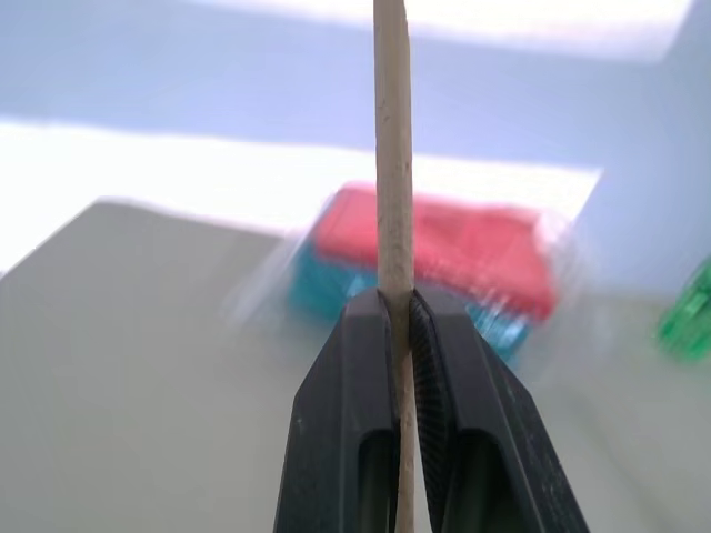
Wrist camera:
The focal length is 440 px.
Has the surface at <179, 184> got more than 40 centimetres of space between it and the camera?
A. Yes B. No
A
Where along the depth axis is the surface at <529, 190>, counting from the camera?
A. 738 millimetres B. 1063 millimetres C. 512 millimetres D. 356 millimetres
A
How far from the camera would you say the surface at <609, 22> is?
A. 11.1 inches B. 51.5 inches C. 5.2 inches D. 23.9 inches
D
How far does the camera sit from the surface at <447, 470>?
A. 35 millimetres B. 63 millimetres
B
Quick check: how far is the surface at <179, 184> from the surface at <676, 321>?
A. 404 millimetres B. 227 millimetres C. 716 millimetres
C
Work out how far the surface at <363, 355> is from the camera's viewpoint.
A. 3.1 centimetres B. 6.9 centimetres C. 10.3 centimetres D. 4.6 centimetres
B
